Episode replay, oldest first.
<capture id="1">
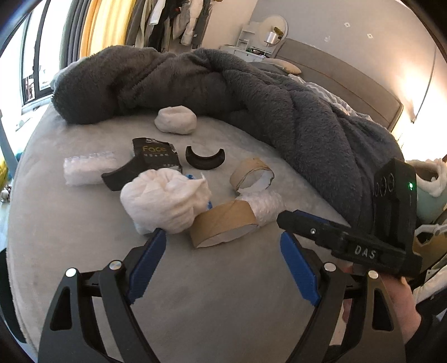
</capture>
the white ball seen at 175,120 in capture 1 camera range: 259 mm
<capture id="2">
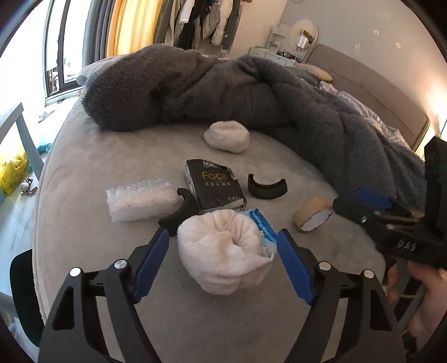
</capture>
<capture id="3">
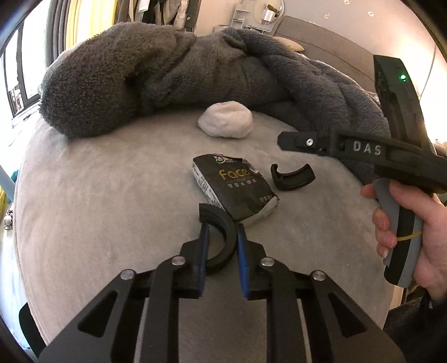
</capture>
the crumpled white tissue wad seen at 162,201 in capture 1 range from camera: 105 mm
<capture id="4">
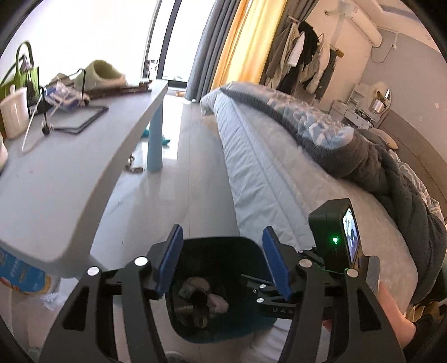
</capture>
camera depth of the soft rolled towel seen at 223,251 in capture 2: 96 mm
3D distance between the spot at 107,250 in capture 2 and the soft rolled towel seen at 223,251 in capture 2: 101 mm
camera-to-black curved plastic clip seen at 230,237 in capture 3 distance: 106 mm
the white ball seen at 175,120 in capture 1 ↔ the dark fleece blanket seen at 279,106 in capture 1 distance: 192 mm
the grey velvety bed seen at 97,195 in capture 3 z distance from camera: 116 mm
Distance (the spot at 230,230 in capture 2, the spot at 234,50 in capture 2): 2403 mm
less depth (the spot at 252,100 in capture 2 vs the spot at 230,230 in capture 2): the spot at 230,230 in capture 2
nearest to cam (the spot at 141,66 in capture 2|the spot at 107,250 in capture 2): the spot at 107,250 in capture 2
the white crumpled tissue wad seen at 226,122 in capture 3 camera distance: 199 mm
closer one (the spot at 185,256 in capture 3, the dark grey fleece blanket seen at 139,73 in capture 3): the spot at 185,256 in capture 3
